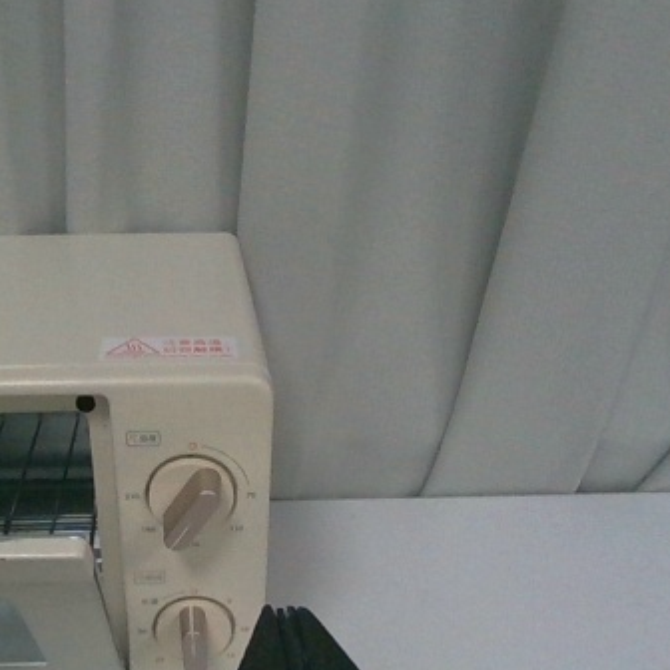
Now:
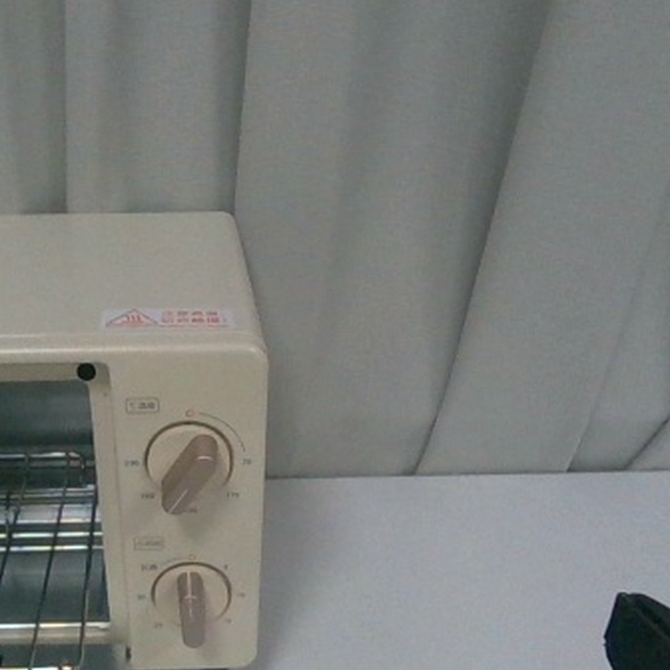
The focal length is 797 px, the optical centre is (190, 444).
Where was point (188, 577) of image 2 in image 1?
[190, 612]
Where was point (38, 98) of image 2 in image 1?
[37, 117]
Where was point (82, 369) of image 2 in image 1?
[81, 401]
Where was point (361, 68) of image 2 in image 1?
[367, 86]
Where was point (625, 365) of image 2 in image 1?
[635, 386]
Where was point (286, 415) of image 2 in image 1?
[290, 436]
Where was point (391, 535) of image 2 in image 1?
[398, 559]
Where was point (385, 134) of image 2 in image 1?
[392, 153]
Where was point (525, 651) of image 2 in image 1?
out of view
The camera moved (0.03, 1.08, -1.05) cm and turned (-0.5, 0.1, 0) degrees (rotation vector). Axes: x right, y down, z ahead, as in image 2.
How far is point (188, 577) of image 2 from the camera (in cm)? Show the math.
Same point in image 1: (190, 612)
Lens distortion: small
With the camera's turn undone = (190, 612) rotated by (0.5, -0.1, 0) degrees = (189, 605)
Parallax in y = 605 − 577 = 28 px
Pixels from centre = 605 − 444 = 161 px
Depth = (focal length × move down − pixels from centre × move ahead) / parallax = (797 × 1.08 − 161 × (-1.05)) / 28 = (860.76 − (-169.05)) / 28 = 1029.81 / 28 = 36.8 cm
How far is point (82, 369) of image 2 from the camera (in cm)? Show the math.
Same point in image 1: (81, 401)
Lens distortion: small
With the camera's turn undone = (81, 401) rotated by (0.5, -0.1, 0) degrees = (80, 394)
Parallax in y = 394 − 369 = 25 px
Pixels from centre = 394 − 444 = -50 px
Depth = (focal length × move down − pixels from centre × move ahead) / parallax = (797 × 1.08 − (-50) × (-1.05)) / 25 = (860.76 − 52.5) / 25 = 808.26 / 25 = 32.3 cm
